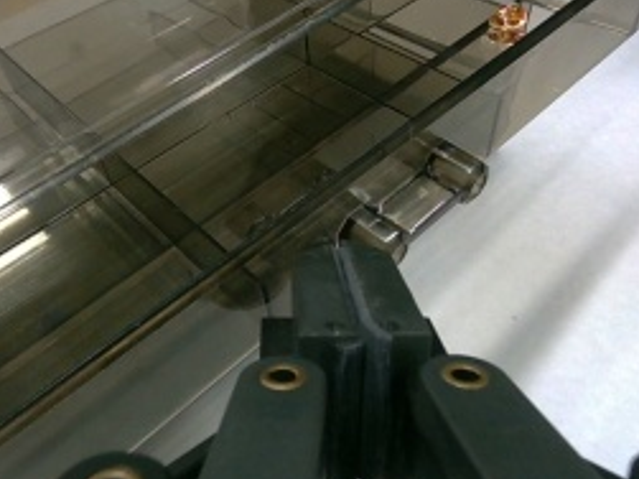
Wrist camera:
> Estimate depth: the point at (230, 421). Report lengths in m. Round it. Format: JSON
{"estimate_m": 0.06}
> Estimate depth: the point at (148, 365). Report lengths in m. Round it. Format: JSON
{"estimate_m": 0.09}
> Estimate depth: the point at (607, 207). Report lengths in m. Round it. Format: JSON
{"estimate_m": 0.23}
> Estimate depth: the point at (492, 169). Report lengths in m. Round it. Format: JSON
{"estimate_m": 0.24}
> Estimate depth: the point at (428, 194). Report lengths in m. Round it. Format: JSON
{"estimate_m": 0.13}
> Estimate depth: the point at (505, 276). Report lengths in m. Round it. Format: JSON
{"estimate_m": 0.21}
